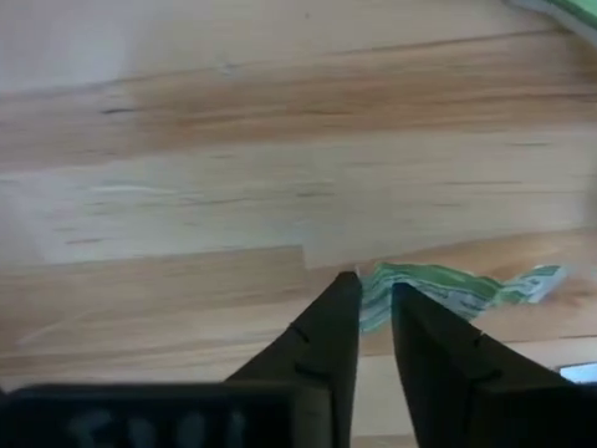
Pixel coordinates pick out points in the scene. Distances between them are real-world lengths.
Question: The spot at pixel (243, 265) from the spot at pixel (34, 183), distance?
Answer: 51 millimeters

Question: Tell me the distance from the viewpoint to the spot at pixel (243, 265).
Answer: 102 millimeters

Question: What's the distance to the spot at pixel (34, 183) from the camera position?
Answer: 98 millimeters

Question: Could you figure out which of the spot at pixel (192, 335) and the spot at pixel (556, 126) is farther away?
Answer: the spot at pixel (192, 335)

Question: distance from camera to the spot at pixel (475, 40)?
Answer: 67 millimeters

